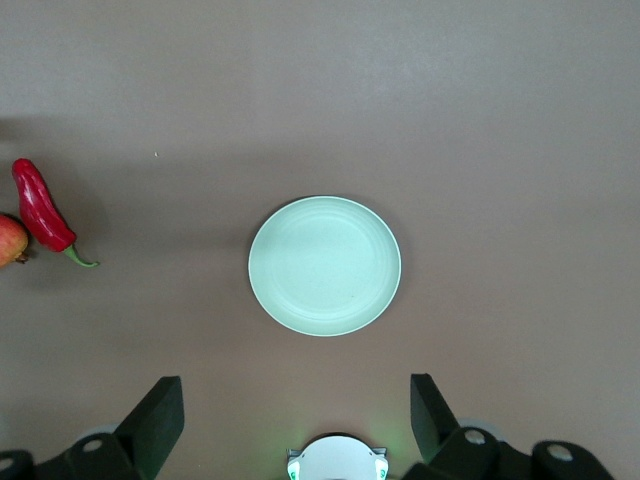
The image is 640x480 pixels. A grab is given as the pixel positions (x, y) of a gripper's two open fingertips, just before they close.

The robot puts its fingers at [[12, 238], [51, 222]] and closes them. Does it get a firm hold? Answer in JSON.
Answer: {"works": false, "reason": "finger_hits_object"}

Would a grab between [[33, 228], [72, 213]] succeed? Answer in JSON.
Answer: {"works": true}

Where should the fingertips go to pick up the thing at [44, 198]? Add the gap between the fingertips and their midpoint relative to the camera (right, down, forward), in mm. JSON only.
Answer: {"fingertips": [[14, 195], [64, 181]], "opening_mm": 80, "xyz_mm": [-405, -76, 548]}

